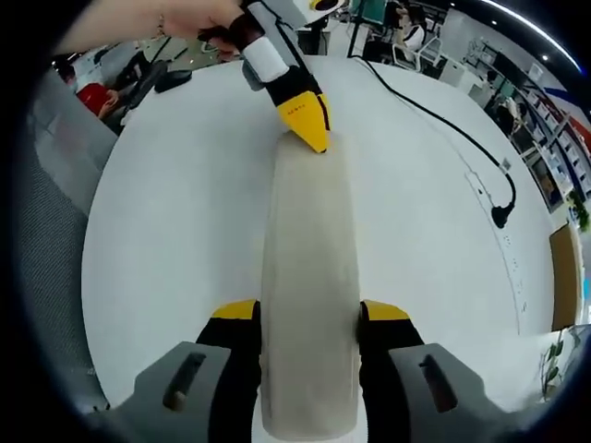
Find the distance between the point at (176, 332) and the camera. Close to 0.115 m.
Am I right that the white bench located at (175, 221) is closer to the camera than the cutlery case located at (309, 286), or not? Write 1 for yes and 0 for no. 0
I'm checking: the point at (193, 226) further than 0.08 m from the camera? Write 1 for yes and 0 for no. 1
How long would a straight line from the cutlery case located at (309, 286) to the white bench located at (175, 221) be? Somewhere around 0.144 m.
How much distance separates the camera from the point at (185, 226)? Around 0.159 m.
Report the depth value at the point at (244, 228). It's 0.163 m away.
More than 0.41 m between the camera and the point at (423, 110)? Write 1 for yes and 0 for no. 0
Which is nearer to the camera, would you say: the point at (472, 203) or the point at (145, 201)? The point at (145, 201) is closer.
